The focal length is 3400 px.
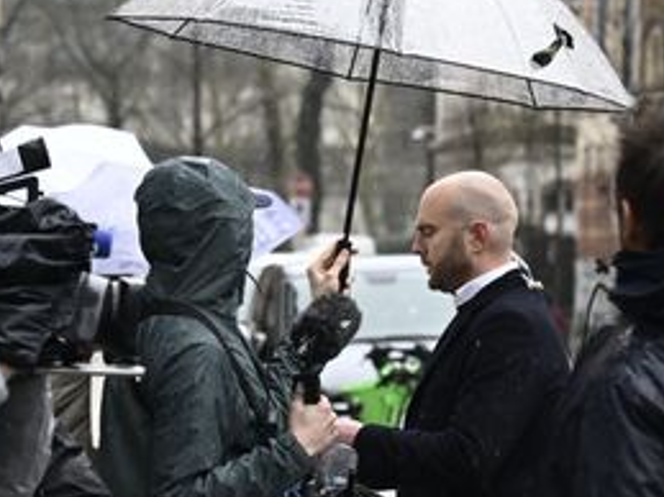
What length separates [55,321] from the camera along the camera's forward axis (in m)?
6.01

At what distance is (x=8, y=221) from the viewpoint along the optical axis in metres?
5.95

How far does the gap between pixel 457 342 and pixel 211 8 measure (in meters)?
1.25

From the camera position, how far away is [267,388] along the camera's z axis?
292 inches

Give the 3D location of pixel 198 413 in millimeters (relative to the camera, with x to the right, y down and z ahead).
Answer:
(-279, 346, 7119)

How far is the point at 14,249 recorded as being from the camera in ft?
19.4

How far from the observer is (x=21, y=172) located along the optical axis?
620cm

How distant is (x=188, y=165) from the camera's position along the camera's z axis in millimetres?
7230

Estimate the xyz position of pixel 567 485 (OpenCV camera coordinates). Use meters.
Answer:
(0.39, 0.39, 5.59)

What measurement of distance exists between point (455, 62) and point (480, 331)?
94cm

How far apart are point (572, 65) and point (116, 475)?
6.92 ft

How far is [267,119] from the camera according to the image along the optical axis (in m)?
77.1

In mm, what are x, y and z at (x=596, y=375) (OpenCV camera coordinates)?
(424, 204, 5482)

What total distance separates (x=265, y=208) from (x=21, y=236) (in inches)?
361

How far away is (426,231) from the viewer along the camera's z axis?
811 centimetres

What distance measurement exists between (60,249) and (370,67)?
137 inches

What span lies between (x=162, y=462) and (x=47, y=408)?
849mm

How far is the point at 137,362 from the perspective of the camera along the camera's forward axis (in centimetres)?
706
